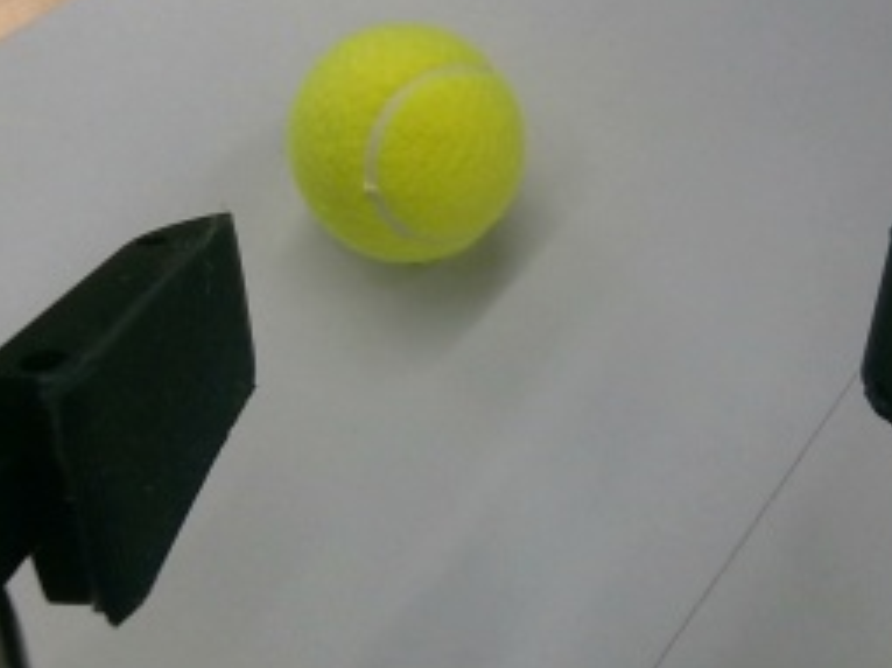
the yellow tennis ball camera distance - 18.9 cm
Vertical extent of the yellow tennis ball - 6.4 cm
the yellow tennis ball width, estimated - 6.1 cm
